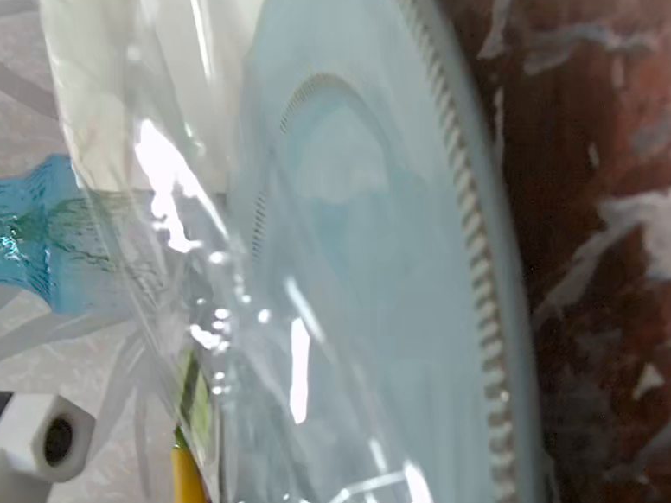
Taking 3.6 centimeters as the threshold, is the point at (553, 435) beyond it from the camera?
Yes.

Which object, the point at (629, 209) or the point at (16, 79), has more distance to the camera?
The point at (16, 79).

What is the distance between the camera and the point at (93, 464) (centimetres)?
63.3 centimeters.

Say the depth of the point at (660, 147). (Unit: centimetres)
6.8 centimeters.

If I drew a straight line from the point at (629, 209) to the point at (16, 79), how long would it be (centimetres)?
74.4 centimeters.

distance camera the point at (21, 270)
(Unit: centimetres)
51.0 centimeters.

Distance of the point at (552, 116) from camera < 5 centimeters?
No.

